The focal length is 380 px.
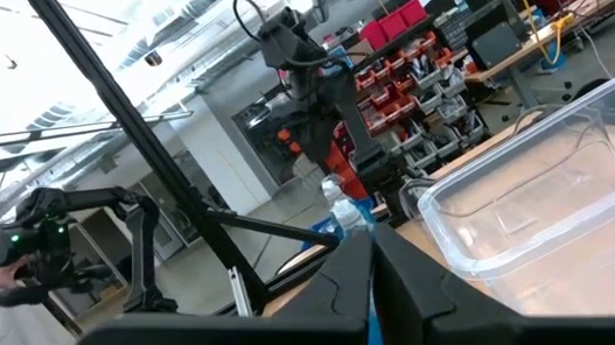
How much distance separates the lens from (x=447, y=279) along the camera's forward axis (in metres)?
0.07

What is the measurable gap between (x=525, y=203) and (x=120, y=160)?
5387 millimetres

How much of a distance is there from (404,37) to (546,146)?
1986 millimetres

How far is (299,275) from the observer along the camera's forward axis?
801 millimetres

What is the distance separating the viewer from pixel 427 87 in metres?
2.22

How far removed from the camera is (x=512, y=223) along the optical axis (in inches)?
17.10

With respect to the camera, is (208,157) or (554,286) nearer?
(554,286)

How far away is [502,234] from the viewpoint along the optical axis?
438 millimetres

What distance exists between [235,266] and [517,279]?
2.155 ft

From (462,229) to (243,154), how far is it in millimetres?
5286

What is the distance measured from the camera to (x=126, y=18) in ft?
12.62

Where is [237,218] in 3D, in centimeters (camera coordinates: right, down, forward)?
(-14.3, 9.5, 78.9)

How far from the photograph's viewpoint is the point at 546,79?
11.882 ft

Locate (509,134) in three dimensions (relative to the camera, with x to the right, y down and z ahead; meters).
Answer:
(0.419, -0.079, 0.758)

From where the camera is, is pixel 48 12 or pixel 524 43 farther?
pixel 524 43

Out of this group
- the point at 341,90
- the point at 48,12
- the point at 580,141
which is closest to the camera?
the point at 580,141

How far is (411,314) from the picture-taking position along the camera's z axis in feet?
0.22

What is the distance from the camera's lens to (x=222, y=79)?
17.850 ft

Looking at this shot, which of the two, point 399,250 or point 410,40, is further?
point 410,40

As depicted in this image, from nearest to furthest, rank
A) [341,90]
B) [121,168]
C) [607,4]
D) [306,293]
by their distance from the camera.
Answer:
[306,293] → [341,90] → [607,4] → [121,168]

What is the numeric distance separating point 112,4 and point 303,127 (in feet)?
12.36

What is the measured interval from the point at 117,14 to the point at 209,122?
2.04 m

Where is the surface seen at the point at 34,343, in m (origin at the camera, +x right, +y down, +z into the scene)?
(-1.539, 0.966, 2.199)
